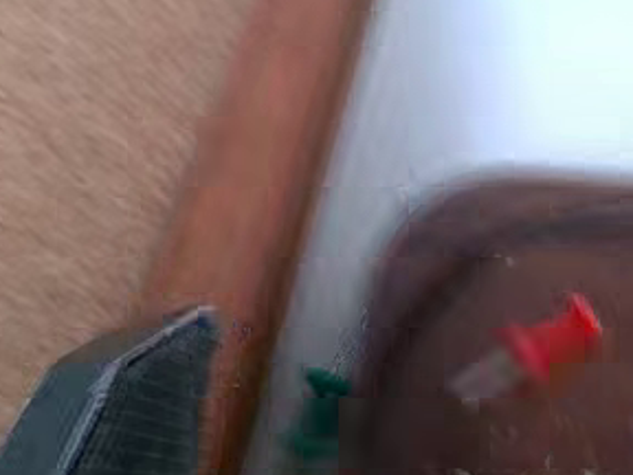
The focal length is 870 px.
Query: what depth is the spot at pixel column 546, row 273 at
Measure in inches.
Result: 4.9 inches
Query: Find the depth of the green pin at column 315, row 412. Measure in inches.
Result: 4.8 inches
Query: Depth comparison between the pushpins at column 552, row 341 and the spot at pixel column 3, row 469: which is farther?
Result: the pushpins at column 552, row 341
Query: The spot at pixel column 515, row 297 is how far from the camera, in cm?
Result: 12.4 centimetres
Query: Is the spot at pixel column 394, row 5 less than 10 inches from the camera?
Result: yes
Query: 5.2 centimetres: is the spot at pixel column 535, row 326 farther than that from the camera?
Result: yes
